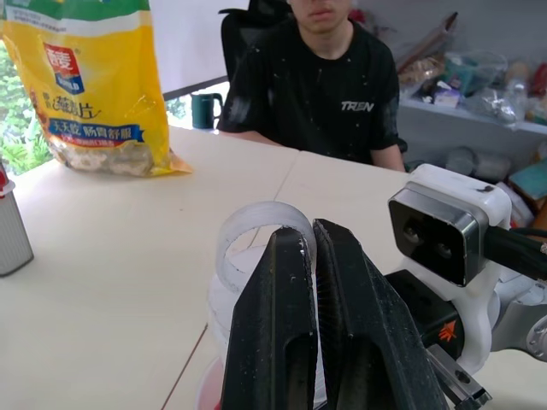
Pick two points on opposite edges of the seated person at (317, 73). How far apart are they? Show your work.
Physical size ≈ 43.2 cm
Edge pixels: (242, 58), (398, 90)
Size in the image = √((398 − 242)² + (90 − 58)²) = 159 px
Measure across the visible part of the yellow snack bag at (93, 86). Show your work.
Physical size ≈ 16.9 cm
Edge pixels: (32, 102), (158, 70)
Size in the image = √((158 − 32)² + (102 − 70)²) = 130 px
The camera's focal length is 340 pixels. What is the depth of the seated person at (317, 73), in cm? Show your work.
Depth = focal length × physical size / size in the image = 340 × 43.2 / 159 = 92.4 cm
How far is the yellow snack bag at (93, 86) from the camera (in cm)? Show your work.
Depth = focal length × physical size / size in the image = 340 × 16.9 / 130 = 44.2 cm
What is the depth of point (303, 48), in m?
0.842
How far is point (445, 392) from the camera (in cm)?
13.5
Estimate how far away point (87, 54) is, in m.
0.389
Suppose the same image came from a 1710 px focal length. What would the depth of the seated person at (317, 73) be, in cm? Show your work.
Depth = focal length × physical size / size in the image = 1710 × 43.2 / 159 = 464.6 cm
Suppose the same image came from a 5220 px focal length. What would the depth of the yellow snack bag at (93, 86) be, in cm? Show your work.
Depth = focal length × physical size / size in the image = 5220 × 16.9 / 130 = 678.6 cm
